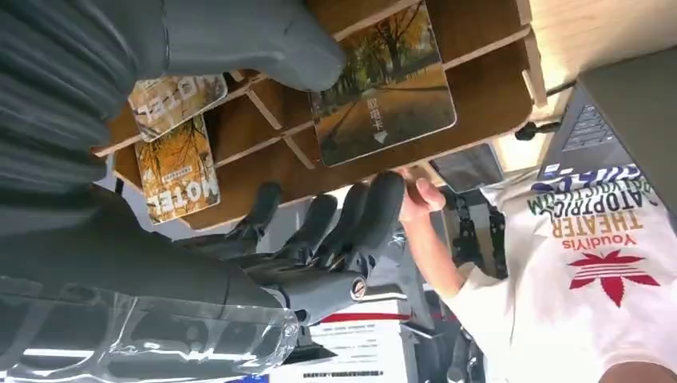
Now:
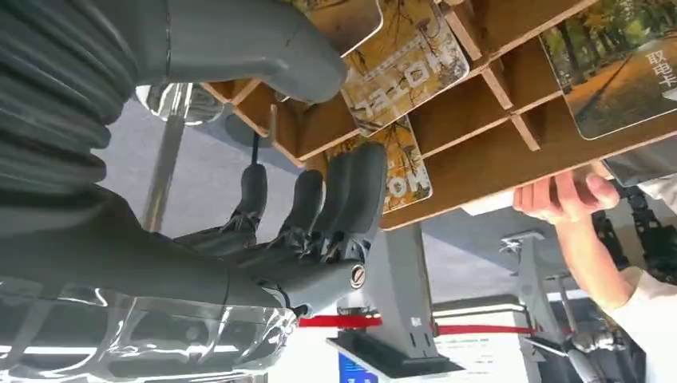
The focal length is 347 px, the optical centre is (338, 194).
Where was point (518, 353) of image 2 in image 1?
[398, 337]
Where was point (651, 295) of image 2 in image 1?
[476, 286]
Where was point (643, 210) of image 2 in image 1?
[497, 214]
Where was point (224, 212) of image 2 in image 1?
hidden
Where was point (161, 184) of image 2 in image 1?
out of view
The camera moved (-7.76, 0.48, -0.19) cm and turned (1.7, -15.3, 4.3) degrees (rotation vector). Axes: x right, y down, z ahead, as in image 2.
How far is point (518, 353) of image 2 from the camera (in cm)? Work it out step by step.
Same point in image 1: (398, 337)
Lens distortion: small
Without the rotation = (398, 337) rotated by (-1.7, 15.3, -4.3) degrees = (515, 354)
Shift in x = 515 - 518 = -3 px, too small to triangulate
Depth ~ 513.2 cm
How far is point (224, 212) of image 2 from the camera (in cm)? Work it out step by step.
Same point in image 1: hidden, so can't triangulate
Depth ~ 230.1 cm
